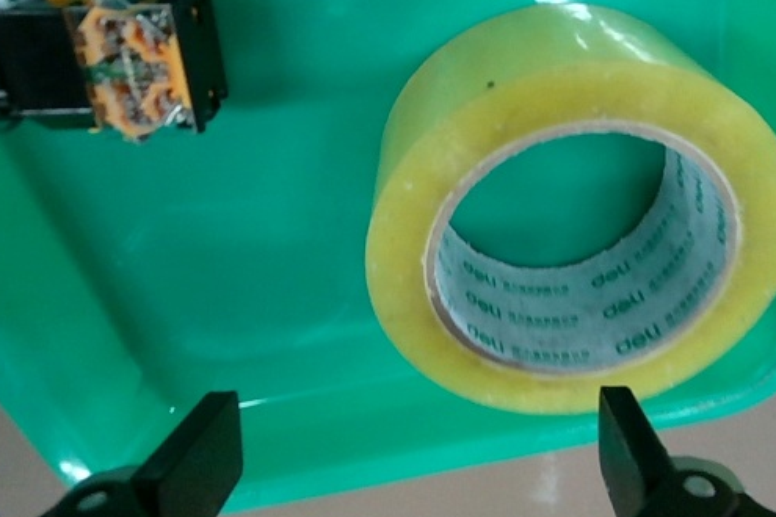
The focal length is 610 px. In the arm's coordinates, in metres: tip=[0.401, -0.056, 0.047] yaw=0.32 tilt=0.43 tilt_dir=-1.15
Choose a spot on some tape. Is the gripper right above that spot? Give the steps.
Tape: at (472, 102)
Where the gripper would land: (423, 377)
Gap right in the picture ≈ 0.016 m
Gap up in the picture ≈ 0.082 m
Picture right, in the arm's axes = (cos(yaw), sin(yaw)) = (cos(0.32), sin(0.32)) = (0.949, 0.315)
Picture up, in the arm's axes = (-sin(yaw), cos(yaw)) = (-0.315, 0.949)
Move = gap right × picture right + gap up × picture up = 0.016 × (0.949, 0.315) + 0.082 × (-0.315, 0.949) = (-0.011, 0.083) m
Target = tip + move = (0.401, -0.056) + (-0.011, 0.083) = (0.390, 0.027) m
Length of the move = √((-0.011)² + 0.083²) = 0.084 m
Lined up (within 0.02 m)? 0.084 ≥ 0.02, so no
